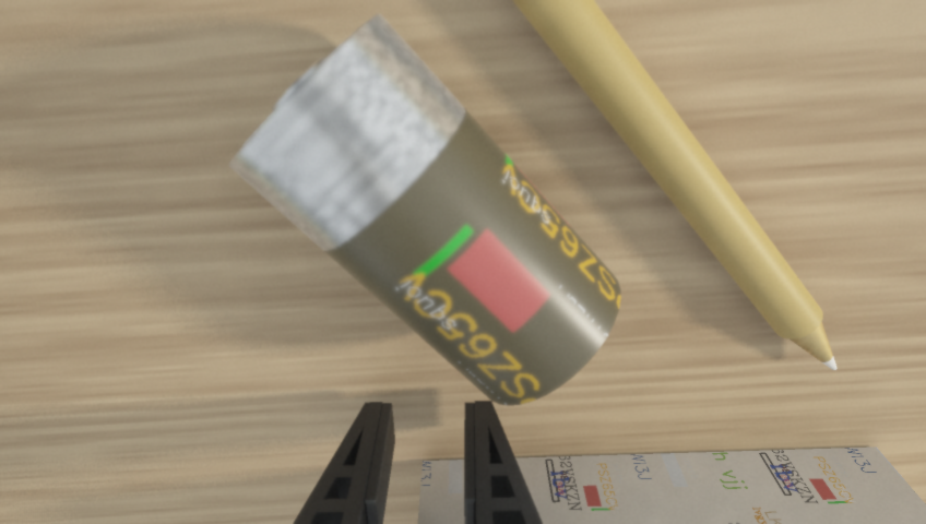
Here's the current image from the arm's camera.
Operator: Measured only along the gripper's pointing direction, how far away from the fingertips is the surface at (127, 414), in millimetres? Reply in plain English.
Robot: Measured along the approach axis, the fingertips are short of the surface at (127, 414) by 6 mm.
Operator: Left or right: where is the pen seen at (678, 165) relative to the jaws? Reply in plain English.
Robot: With the gripper as reference, the pen seen at (678, 165) sits to the right.
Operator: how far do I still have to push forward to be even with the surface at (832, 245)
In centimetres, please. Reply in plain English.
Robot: Measured along the approach axis, the fingertips are short of the surface at (832, 245) by 0.7 cm.
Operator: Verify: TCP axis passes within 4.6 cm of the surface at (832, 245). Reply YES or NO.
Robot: NO.
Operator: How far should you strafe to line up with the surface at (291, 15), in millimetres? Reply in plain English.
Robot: The side offset from the fingertips to the surface at (291, 15) works out to 22 mm left.
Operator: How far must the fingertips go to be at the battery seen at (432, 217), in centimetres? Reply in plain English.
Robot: The straight-line distance between the gripper tips and the battery seen at (432, 217) is 6.6 cm.
